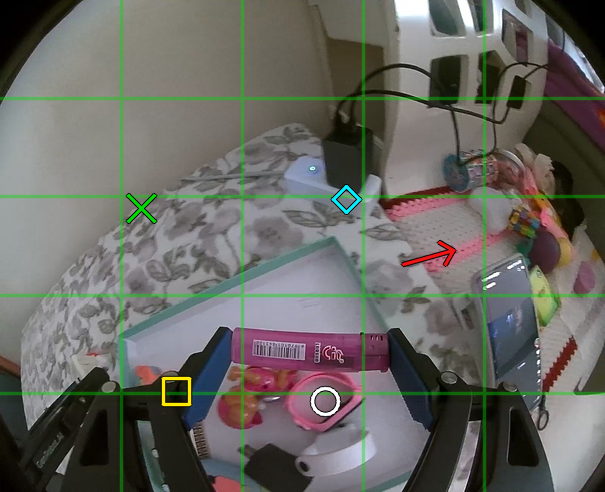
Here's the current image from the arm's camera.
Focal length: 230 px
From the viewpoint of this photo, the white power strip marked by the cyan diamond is 0.25 m away.
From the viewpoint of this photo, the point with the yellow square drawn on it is 0.06 m away.
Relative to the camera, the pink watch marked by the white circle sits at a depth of 0.18 m.
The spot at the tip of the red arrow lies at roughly 0.24 m from the camera.
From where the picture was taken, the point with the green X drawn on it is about 0.37 m away.
